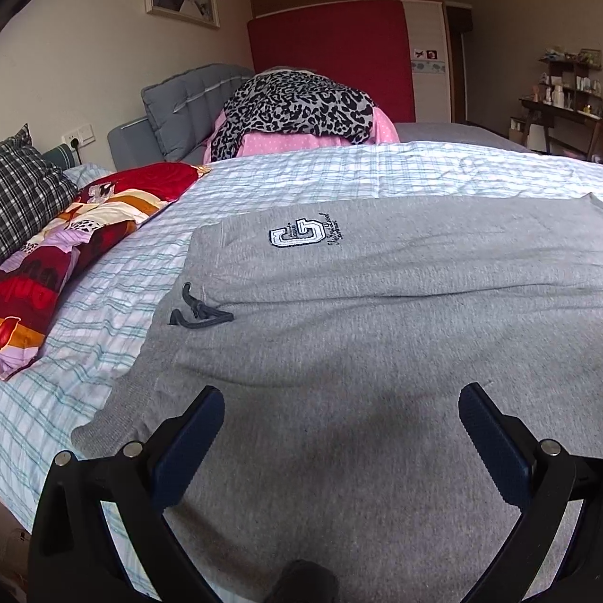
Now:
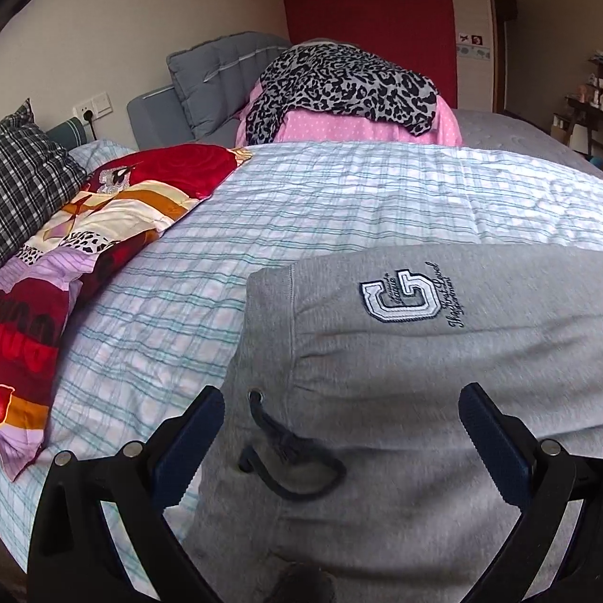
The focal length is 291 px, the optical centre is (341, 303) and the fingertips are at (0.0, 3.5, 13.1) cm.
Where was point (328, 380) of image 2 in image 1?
[234, 275]
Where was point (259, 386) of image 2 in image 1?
[189, 281]
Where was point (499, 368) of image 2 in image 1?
[360, 261]
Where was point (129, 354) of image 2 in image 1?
[110, 291]
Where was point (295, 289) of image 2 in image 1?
[223, 235]
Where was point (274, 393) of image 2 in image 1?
[198, 283]
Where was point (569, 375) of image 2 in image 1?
[421, 257]
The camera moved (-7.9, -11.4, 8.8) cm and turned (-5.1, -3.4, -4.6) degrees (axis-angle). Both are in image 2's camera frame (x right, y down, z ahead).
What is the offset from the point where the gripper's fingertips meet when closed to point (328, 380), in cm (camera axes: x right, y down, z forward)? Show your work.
In image 1: (234, 275)
Lens distortion: small
Corrected for the turn = (234, 275) rotated by (5.1, 3.4, 4.6) degrees = (255, 242)
Disparity in y = 242 - 380 = -138 px
Pixels from centre = 242 - 303 = -61 px
Depth = (focal length × move down - pixels from centre × move ahead) / disparity = (291 × (-11.4) - (-61) × 8.8) / (-138) = (-3317.4 - (-536.8)) / (-138) = -2780.6 / (-138) = 20.1 cm
Right of the camera = (x - centre x) × depth / focal length = (328 - 341) × 20.1 / 291 = -0.9 cm
Down from the camera = (y - centre y) × depth / focal length = (380 - 303) × 20.1 / 291 = 5.3 cm
Offset = (right, down, depth) - fingertips = (-0.9, 5.3, 20.1) - (0.0, 3.5, 13.1) = (-0.9, 1.8, 7.0) cm
Between the fingers? no
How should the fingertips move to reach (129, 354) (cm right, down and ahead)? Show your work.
In image 1: (110, 291)
Lens distortion: too large to triangulate
Estimated depth ≈ 22.2 cm
Right of the camera ≈ -20.4 cm
Down from the camera ≈ 4.8 cm
Offset = (right, down, depth) - fingertips = (-20.4, 4.8, 22.2) - (0.0, 3.5, 13.1) = (-20.4, 1.3, 9.1) cm
Between the fingers? no
